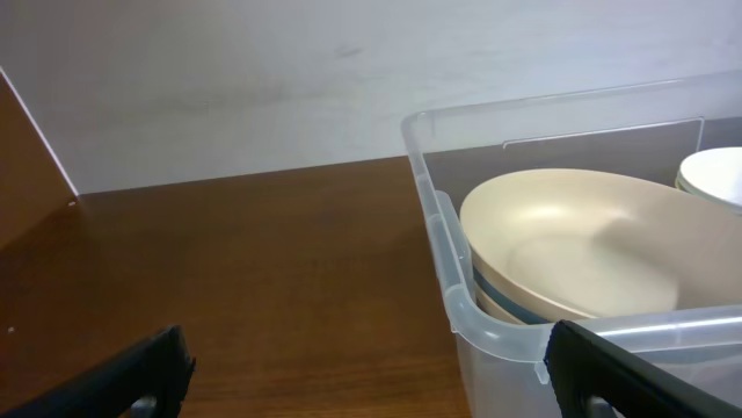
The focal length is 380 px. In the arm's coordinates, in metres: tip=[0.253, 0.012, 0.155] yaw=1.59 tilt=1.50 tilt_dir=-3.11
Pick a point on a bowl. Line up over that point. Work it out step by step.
Bowl: at (598, 244)
Going straight down, the gripper lands: below the picture
Offset right in the picture ≈ 0.183 m
Offset up in the picture ≈ 0.204 m
Picture right, in the arm's axes = (cos(yaw), sin(yaw)) = (cos(1.59), sin(1.59)) = (-0.019, 1.000)
Picture up, in the arm's axes = (-sin(yaw), cos(yaw)) = (-1.000, -0.019)
Move = offset right × picture right + offset up × picture up = 0.183 × (-0.019, 1.000) + 0.204 × (-1.000, -0.019) = (-0.207, 0.179) m
Goal = tip + move = (0.253, 0.012) + (-0.207, 0.179) = (0.046, 0.191) m
Distance to move = √((-0.207)² + 0.179²) = 0.274 m
Lined up already (within 0.02 m)? 0.274 ≥ 0.02, so no
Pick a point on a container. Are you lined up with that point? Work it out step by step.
Container: at (624, 131)
Going straight down, the gripper lands: below the picture
Offset right in the picture ≈ 0.241 m
Offset up in the picture ≈ 0.290 m
Picture right, in the arm's axes = (cos(yaw), sin(yaw)) = (cos(1.59), sin(1.59)) = (-0.019, 1.000)
Picture up, in the arm's axes = (-sin(yaw), cos(yaw)) = (-1.000, -0.019)
Move = offset right × picture right + offset up × picture up = 0.241 × (-0.019, 1.000) + 0.290 × (-1.000, -0.019) = (-0.295, 0.235) m
Goal = tip + move = (0.253, 0.012) + (-0.295, 0.235) = (-0.042, 0.247) m
Distance to move = √((-0.295)² + 0.235²) = 0.377 m
Lined up (within 0.02 m)? 0.377 ≥ 0.02, so no
